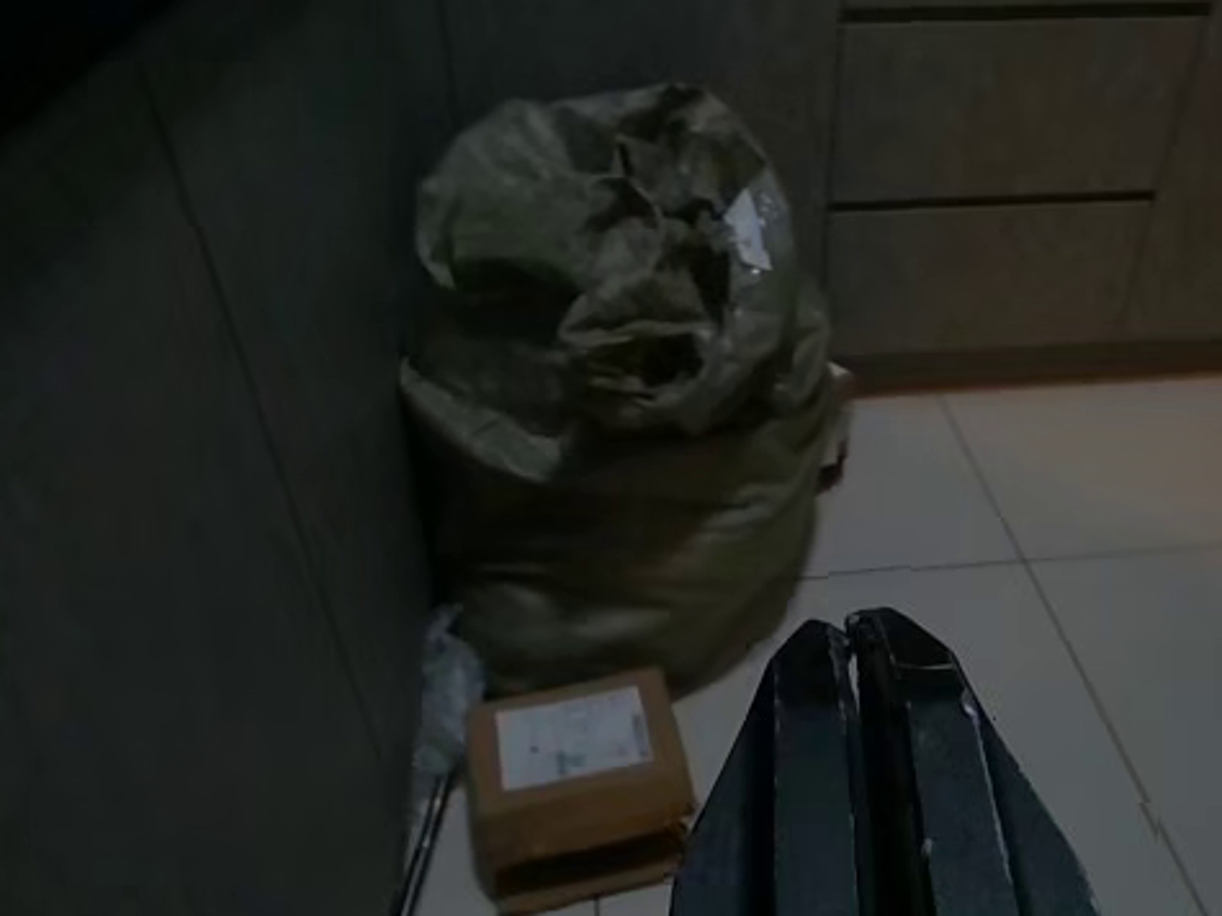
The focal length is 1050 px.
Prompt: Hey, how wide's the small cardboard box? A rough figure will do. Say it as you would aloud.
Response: Twenty centimetres

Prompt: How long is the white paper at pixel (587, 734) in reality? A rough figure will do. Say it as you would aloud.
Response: Fourteen centimetres

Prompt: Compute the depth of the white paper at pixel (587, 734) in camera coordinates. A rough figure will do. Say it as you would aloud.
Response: One hundred centimetres

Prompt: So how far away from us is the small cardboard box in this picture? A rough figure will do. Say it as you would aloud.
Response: Ninety-five centimetres

